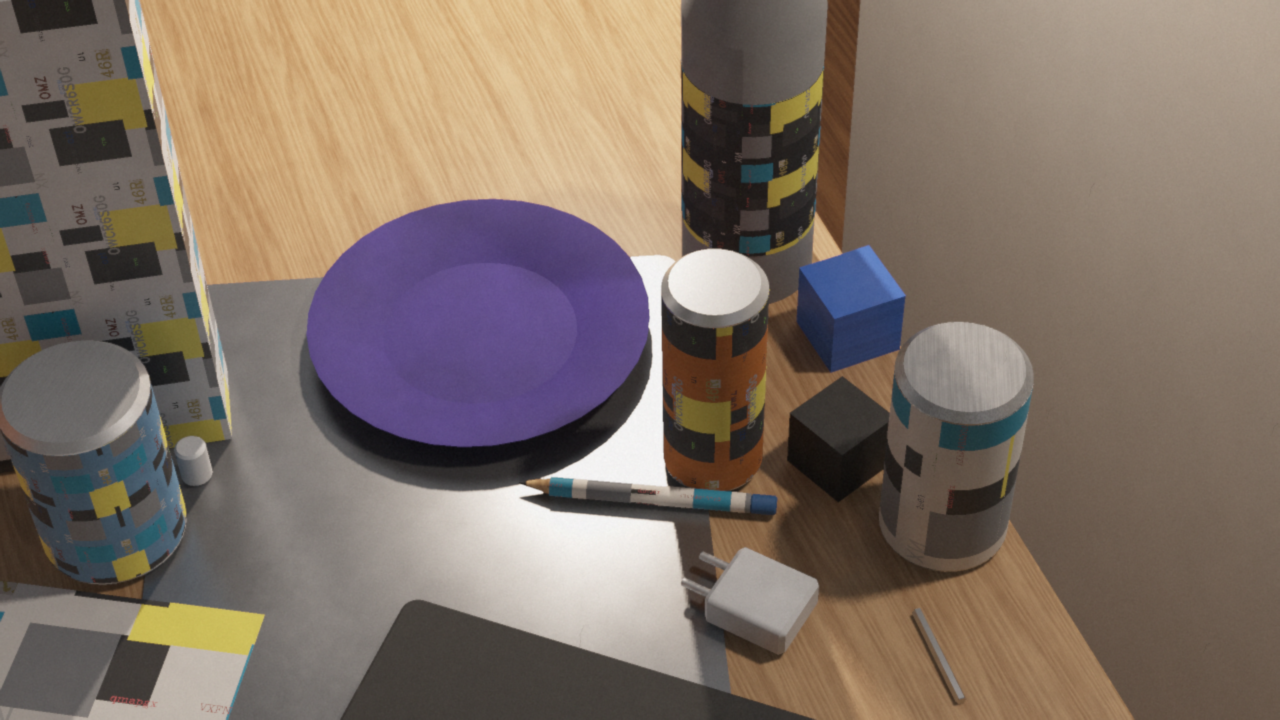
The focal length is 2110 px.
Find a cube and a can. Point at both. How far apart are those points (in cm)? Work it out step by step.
Cube: pixel (838, 438), depth: about 108.6 cm
Can: pixel (93, 461), depth: about 100.5 cm
Gap in the image plane: about 36.2 cm
Depth gap = 108.6 - 100.5 = 8.1 cm
Total distance = sqrt(gap in the image plane^2 + depth gap^2) = sqrt(36.2^2 + 8.1^2) = 37.1 cm
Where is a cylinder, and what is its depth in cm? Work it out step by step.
Location: (193, 460)
Edges: (187, 437), (199, 484)
Size in the image = sqrt((199 - 187)^2 + (484 - 437)^2) = 49 px
True size: about 2.6 cm
Distance from the camera = focal length * true size / size in the image = 2110 * 2.6 / 49 = 112.0 cm
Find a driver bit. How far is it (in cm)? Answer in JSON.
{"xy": [939, 656], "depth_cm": 103.4}
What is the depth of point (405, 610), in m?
1.047
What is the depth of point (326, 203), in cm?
126.9
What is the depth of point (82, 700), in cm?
102.8
